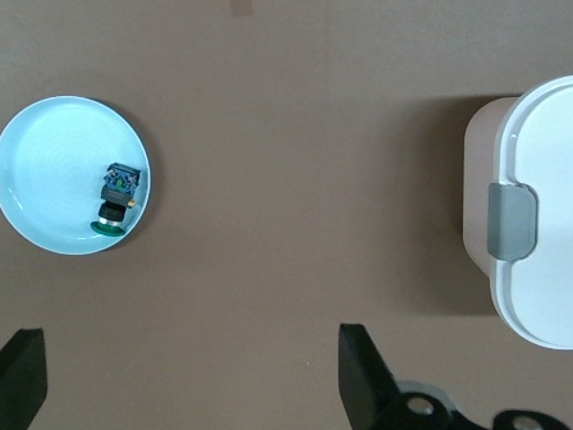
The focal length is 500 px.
[request] Test: the plate width greater than 0.08 meters?
Options: No | Yes
[reply] Yes
[request] Please estimate how far the plate at pixel column 44, row 181 lies from the switch at pixel column 119, row 199.
Options: 0.031 meters | 0.017 meters | 0.104 meters | 0.057 meters
[reply] 0.104 meters
[request] What's the depth of the plate in this frame?
Options: 0.324 meters | 1.052 meters | 1.897 meters | 0.584 meters
[reply] 0.584 meters
